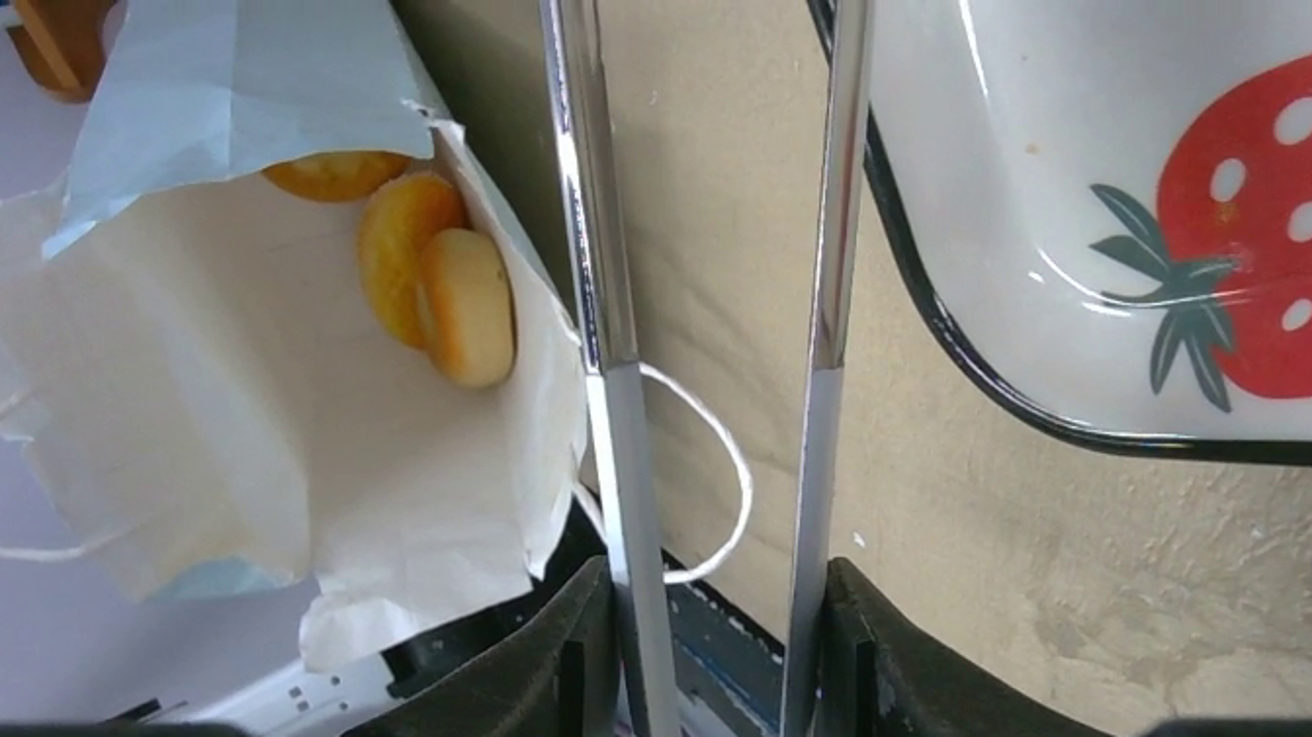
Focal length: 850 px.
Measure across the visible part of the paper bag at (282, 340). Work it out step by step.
Real size ≈ 24.8 cm
Edge pixels: (97, 93), (482, 606)
Size in the image = √((482 − 97)² + (606 − 93)²) = 641 px
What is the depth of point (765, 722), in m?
0.449
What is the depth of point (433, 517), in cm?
42.2
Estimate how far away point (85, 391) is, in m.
0.310
